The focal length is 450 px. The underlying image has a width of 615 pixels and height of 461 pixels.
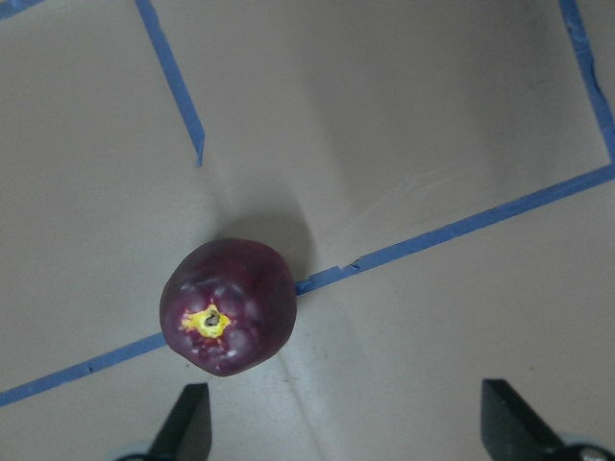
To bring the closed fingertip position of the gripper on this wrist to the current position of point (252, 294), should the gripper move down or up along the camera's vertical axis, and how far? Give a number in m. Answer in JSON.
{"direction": "up", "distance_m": 0.025}

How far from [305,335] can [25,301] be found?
19.6 centimetres

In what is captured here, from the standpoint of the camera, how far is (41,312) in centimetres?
31.1

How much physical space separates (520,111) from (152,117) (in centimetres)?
23.2

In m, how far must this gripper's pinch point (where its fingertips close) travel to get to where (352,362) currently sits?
0.150

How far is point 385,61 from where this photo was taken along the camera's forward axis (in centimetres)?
27.5

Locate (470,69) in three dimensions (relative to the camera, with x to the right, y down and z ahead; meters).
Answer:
(0.099, -0.099, 0.274)

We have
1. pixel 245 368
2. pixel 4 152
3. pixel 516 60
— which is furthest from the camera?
pixel 4 152

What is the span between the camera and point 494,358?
30.0 cm

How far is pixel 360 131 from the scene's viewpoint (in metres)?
0.282

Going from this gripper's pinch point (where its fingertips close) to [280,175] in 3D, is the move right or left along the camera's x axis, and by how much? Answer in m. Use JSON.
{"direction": "left", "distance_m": 0.031}

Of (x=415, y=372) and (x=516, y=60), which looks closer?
(x=516, y=60)

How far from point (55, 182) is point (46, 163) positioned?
0.014 metres

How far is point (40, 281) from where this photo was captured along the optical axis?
0.307m

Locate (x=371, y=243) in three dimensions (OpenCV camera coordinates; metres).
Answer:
(0.040, 0.008, 0.293)

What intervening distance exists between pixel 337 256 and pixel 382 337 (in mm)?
63

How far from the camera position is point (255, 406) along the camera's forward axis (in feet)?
1.030

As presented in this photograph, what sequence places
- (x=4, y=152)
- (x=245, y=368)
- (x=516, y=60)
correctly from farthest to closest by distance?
(x=4, y=152), (x=516, y=60), (x=245, y=368)

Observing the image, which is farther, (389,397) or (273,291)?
(389,397)

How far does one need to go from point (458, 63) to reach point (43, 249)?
297 mm

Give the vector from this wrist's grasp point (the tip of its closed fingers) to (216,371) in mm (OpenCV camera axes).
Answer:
(-59, 14, 68)

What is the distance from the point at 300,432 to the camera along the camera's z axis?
31.5 cm

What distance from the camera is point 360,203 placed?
0.289 m

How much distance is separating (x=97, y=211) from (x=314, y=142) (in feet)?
0.498

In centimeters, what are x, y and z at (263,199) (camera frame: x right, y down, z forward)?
(-3.0, -2.0, 29.2)

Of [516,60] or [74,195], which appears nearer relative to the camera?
[516,60]

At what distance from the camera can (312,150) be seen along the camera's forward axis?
285 millimetres
